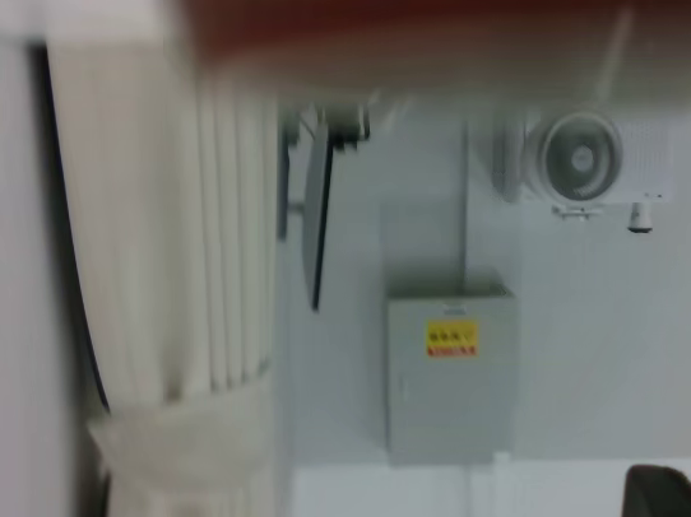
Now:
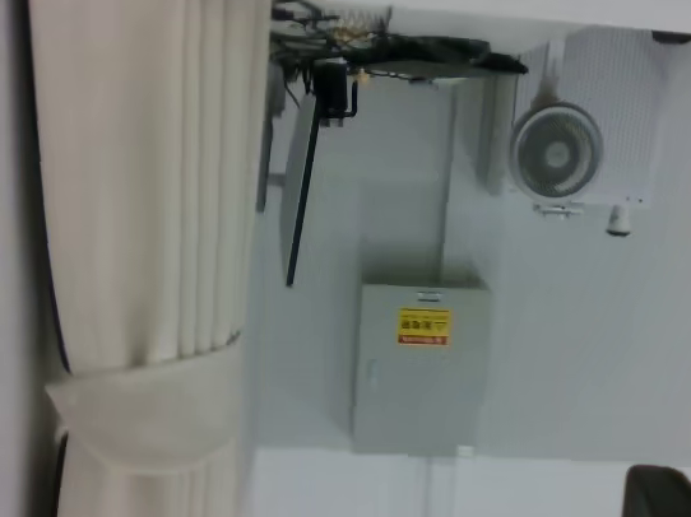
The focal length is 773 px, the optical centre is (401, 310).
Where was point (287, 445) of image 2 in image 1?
[325, 464]
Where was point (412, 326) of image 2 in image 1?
[440, 338]
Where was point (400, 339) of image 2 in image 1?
[430, 351]
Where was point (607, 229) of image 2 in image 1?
[628, 227]
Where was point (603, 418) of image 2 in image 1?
[639, 417]
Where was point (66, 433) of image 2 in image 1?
[109, 471]
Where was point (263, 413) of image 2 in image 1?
[299, 434]
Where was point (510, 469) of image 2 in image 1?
[549, 474]
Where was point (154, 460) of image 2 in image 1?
[195, 489]
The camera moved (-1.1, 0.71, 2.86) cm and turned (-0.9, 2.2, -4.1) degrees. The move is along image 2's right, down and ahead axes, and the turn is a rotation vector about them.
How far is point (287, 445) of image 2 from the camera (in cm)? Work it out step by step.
Same point in image 1: (325, 464)
Lens distortion: small
Corrected for the turn = (325, 464) rotated by (0.9, -2.2, 4.1) degrees = (285, 445)
Parallax in x = 285 − 287 = -2 px, too small to triangulate
Depth ≈ 319.3 cm
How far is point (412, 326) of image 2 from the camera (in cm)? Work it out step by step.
Same point in image 1: (440, 338)
Lens distortion: small
Corrected for the turn = (440, 338) rotated by (0.9, -2.2, 4.1) degrees = (409, 327)
Parallax in x = 409 − 412 = -3 px, too small to triangulate
Depth ≈ 309.6 cm
